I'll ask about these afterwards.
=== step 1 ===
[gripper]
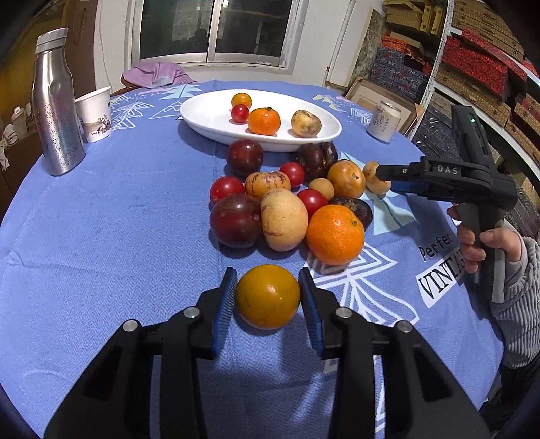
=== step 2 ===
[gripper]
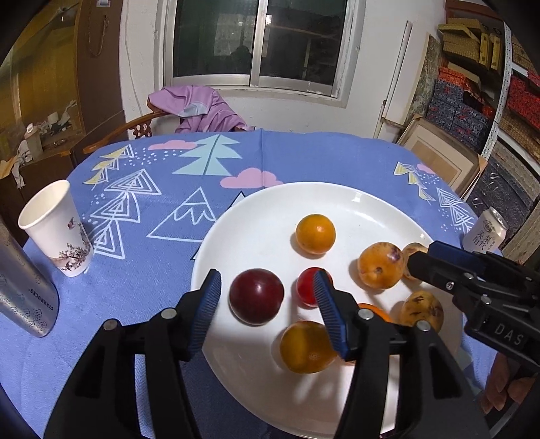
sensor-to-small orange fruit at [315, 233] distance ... 7.0 inches
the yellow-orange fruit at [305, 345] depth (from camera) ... 4.1 inches
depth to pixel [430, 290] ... 6.5 inches
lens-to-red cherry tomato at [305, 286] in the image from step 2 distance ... 5.7 inches
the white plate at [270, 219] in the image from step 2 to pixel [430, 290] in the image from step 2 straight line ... 7.7 inches
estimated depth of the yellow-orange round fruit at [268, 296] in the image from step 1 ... 3.9 inches
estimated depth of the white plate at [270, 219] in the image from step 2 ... 8.4 inches
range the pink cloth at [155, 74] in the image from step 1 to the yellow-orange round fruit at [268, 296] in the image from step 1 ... 46.8 inches
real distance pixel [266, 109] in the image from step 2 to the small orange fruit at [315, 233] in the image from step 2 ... 44.9 inches
